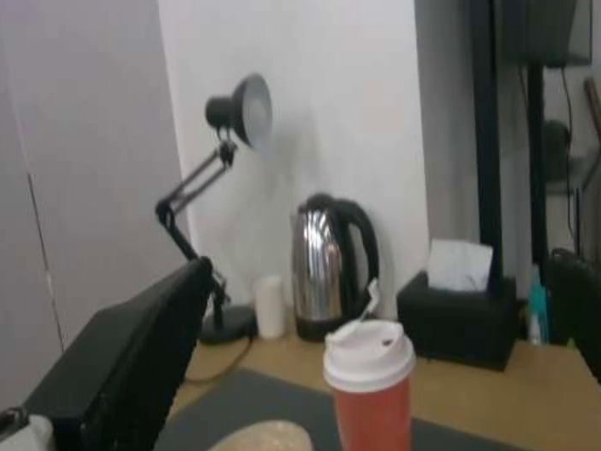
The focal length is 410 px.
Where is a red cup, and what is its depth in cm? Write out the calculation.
Pixel: (371, 428)
Opposite edges: (337, 419), (411, 419)
Size in the image = 411 − 337 = 74 px
Actual size ≈ 7.0 cm
Distance = focal length × actual size ÷ size in the image = 410 × 7.0 ÷ 74 = 38.8 cm
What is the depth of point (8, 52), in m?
1.06
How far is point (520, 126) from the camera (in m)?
1.27
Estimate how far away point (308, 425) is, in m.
0.66
